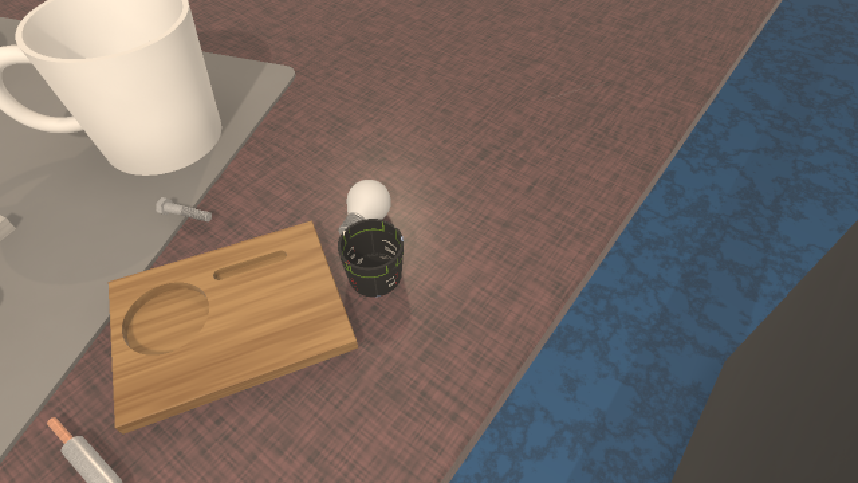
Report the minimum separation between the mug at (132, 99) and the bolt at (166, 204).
29 mm
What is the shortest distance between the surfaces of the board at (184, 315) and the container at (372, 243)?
7 mm
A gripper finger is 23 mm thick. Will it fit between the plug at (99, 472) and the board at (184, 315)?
no
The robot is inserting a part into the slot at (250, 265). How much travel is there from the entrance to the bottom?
4 mm
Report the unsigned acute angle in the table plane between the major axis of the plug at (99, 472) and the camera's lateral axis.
37 deg
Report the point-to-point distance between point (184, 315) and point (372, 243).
104 mm
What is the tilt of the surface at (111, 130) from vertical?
5 deg
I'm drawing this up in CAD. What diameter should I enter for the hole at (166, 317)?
42 mm
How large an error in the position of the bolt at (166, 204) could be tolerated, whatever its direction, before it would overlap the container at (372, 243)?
90 mm
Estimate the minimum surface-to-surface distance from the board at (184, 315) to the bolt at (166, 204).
27 mm
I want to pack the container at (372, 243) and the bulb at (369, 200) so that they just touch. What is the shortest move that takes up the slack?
3 mm
